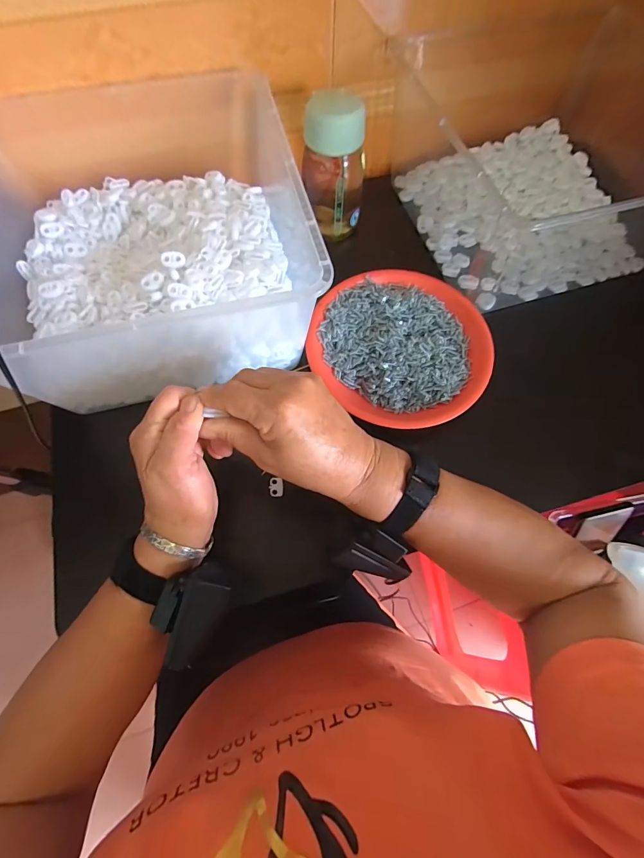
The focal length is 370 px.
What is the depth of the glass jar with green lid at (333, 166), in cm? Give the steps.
Edges: (333, 90), (331, 241)
Real span ≈ 17.7 cm
Span in the image = sqrt((333 - 331)^2 + (241 - 90)^2) = 151 px
Distance = focal length * real span / span in the image = 370 * 17.7 / 151 = 43.4 cm
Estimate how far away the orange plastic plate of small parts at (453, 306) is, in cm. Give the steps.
Edges: (304, 348), (494, 348)
Real span ≈ 20.9 cm
Span in the image = 494 - 304 = 190 px
Distance = focal length * real span / span in the image = 370 * 20.9 / 190 = 40.7 cm
